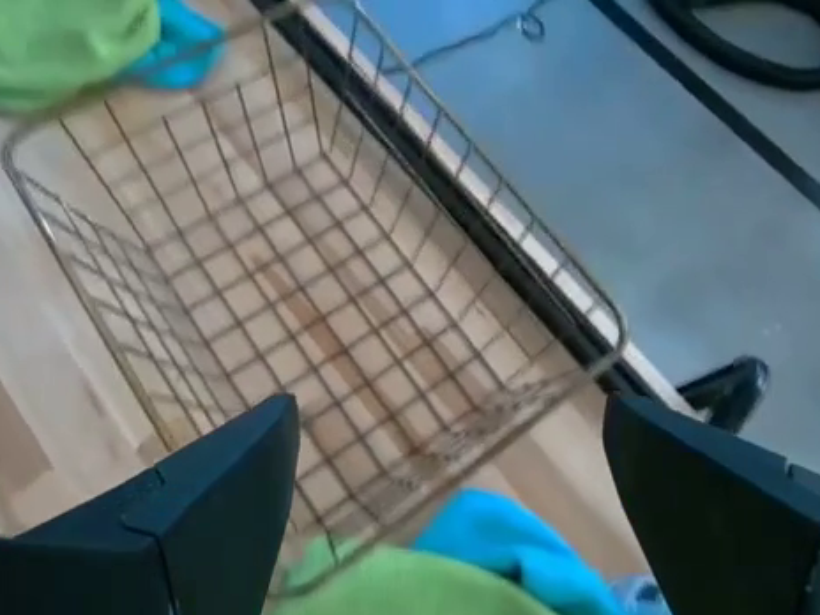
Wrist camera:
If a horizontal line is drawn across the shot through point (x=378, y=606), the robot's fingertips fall above it.
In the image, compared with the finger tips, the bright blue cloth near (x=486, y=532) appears lower.
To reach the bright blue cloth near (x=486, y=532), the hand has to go right.
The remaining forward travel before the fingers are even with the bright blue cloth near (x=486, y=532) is 7.3 inches.
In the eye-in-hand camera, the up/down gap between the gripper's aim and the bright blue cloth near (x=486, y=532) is 7.4 inches down.
